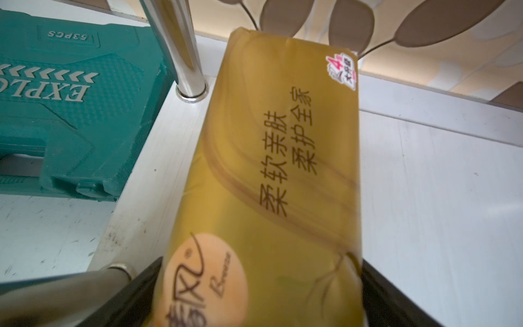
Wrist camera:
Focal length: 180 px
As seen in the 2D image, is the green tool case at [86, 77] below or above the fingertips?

In the 2D image, the green tool case at [86, 77] is above the fingertips.

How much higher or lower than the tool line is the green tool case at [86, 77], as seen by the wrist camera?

Should be 77 mm up.

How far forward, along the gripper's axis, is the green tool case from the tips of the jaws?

Approximately 133 mm.

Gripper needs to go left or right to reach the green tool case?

Left!

